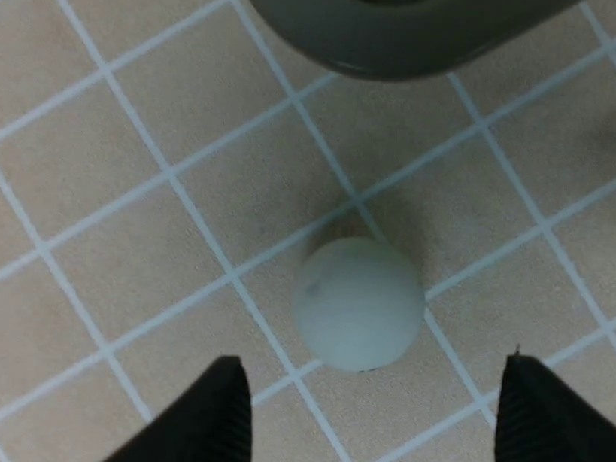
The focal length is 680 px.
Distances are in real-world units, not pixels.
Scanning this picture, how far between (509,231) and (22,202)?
15.5cm

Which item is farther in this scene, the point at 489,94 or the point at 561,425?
the point at 489,94

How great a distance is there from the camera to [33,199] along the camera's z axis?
0.223m

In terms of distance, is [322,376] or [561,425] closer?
[561,425]

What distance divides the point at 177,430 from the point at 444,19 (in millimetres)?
90

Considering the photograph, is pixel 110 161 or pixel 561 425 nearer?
pixel 561 425

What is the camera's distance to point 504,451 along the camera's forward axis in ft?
0.361

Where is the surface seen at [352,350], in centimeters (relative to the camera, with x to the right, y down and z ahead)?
(1.2, 3.3, 18.8)

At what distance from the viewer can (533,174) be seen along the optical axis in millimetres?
214

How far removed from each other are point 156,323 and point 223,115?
0.070 meters

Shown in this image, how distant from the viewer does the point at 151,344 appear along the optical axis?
0.725ft

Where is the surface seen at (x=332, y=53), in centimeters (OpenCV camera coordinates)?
(0.5, -3.5, 13.4)

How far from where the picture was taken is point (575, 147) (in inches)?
8.41

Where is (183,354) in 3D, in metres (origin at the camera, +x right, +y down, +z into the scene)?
(-0.040, 0.039, 0.220)

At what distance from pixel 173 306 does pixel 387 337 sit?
7.3cm

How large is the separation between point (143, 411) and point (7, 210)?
77mm

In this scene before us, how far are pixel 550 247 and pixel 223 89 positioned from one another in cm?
11.7

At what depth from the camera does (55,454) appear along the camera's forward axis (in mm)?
222

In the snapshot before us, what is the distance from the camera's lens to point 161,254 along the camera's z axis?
22.1 cm

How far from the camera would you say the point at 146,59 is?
22.2 cm

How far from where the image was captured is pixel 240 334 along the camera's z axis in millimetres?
219
